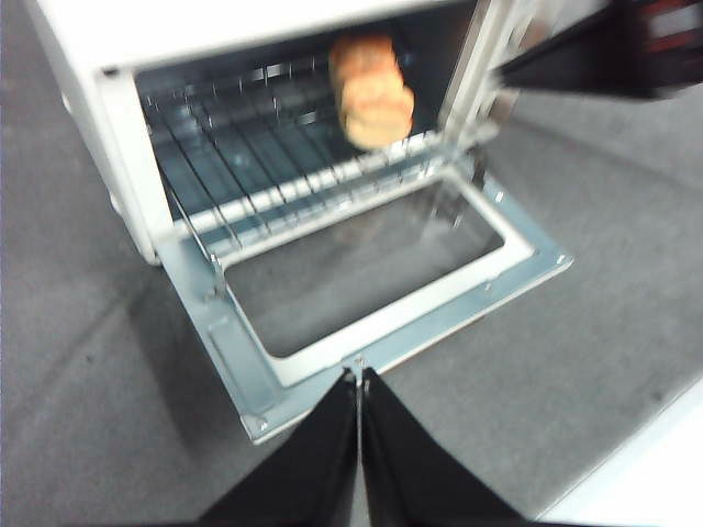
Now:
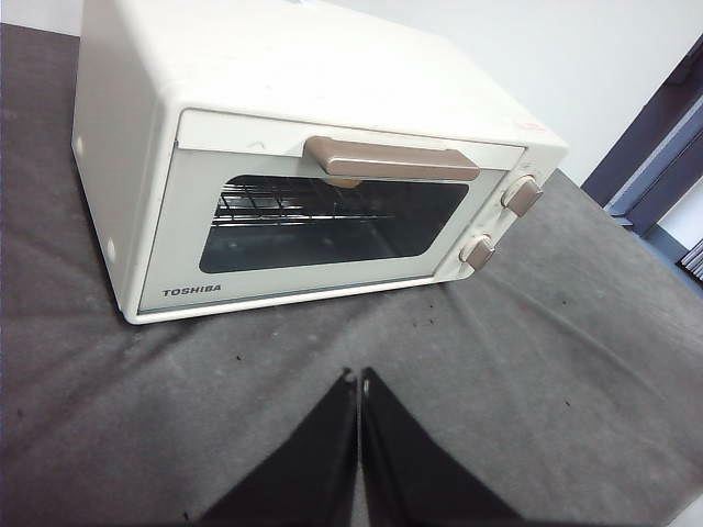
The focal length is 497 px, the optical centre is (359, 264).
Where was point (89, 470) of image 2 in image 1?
[156, 396]
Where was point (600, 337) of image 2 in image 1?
[665, 159]
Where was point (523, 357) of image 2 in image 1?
[569, 204]
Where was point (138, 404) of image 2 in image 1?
[186, 333]
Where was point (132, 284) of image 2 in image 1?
[141, 235]
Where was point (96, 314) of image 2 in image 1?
[131, 259]
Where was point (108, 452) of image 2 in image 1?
[168, 379]
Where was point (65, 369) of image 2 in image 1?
[116, 315]
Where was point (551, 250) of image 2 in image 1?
hidden
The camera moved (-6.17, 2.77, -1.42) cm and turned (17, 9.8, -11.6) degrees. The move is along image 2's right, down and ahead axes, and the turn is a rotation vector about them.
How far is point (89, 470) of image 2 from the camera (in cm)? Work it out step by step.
In image 1: (156, 396)
Lens distortion: small
Corrected for the turn = (156, 396) rotated by (-17, -9.8, 11.6) degrees = (-34, 529)
Shift in x = -34 - 89 = -123 px
Pixels from centre = -34 - 359 = -393 px
Depth = (focal length * move right - pixels from centre * move ahead) / shift = (497 * (-6.17) - (-393) * (-1.42)) / (-123) = (-3066.49 - 558.06) / (-123) = -3624.55 / (-123) = 29.5 cm
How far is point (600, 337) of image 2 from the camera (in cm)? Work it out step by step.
In image 1: (665, 159)
Lens distortion: small
Corrected for the turn = (665, 159) rotated by (-17, -9.8, 11.6) degrees = (557, 360)
Shift in x = 557 - 600 = -43 px
Pixels from centre = 557 - 359 = 198 px
Depth = (focal length * move right - pixels from centre * move ahead) / shift = (497 * (-6.17) - 198 * (-1.42)) / (-43) = (-3066.49 - (-281.16)) / (-43) = -2785.33 / (-43) = 64.8 cm
